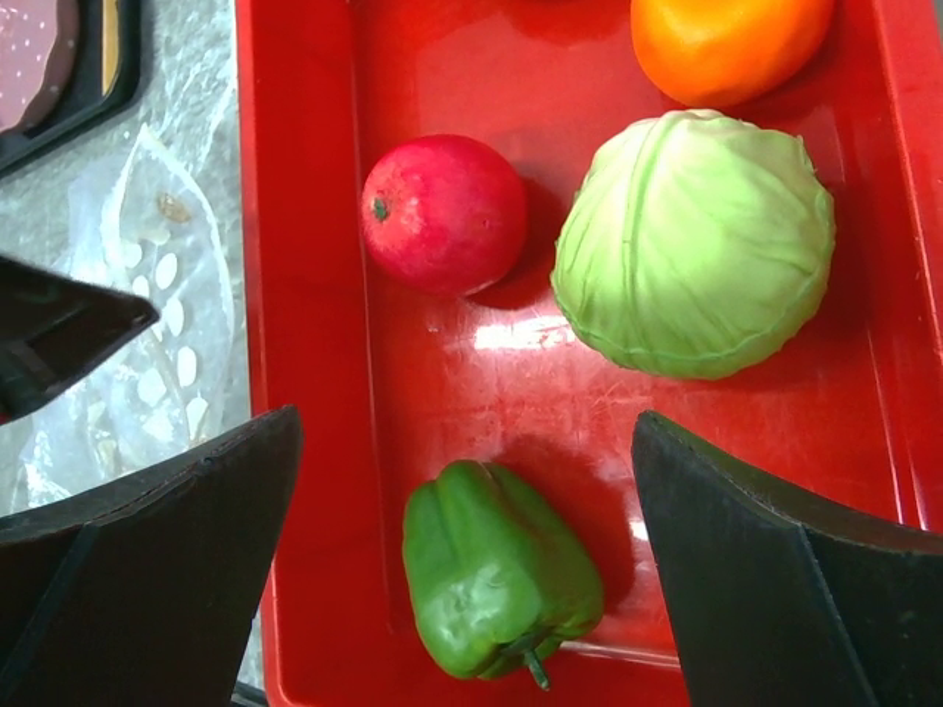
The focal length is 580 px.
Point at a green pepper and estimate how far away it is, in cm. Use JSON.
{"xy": [506, 585], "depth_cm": 22.4}
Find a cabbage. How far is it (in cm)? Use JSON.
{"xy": [696, 243], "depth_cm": 18.2}
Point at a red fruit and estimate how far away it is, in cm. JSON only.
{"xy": [444, 206], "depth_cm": 24.8}
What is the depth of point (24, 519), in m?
0.079
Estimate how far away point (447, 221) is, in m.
0.249
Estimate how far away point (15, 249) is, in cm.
60.8
